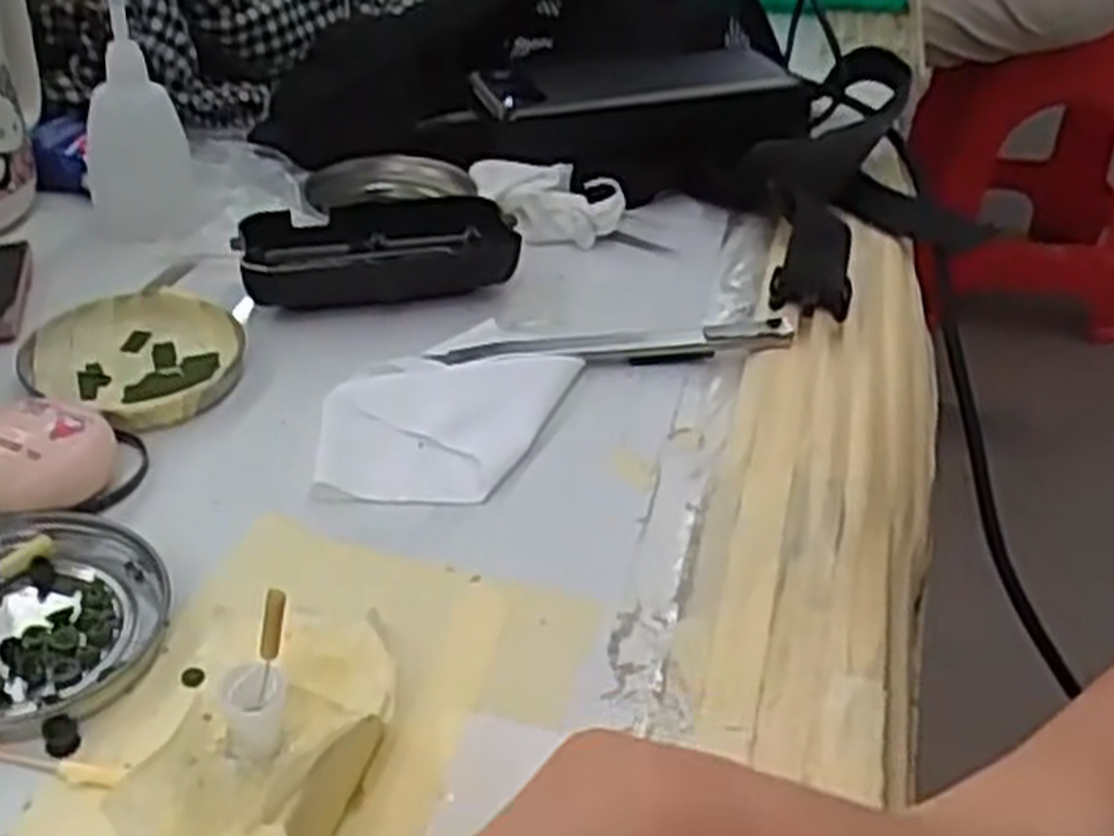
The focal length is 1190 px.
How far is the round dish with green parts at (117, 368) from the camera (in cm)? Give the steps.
Edges: (22, 382), (246, 338)
Actual span: about 8.4 cm
Span in the image = sqrt((246 - 22)^2 + (382 - 338)^2) = 228 px
Distance = focal length * actual span / span in the image = 1190 * 8.4 / 228 = 43.8 cm
